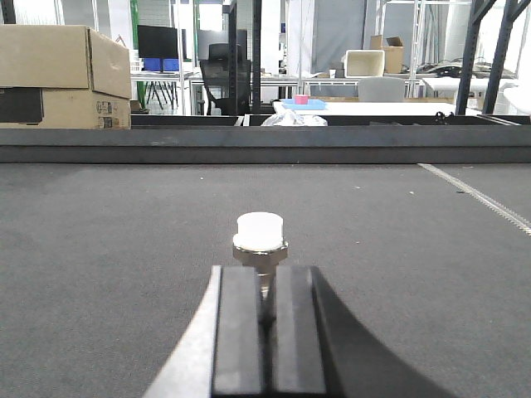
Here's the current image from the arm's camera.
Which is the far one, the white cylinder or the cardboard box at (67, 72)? The cardboard box.
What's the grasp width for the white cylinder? 39 mm.
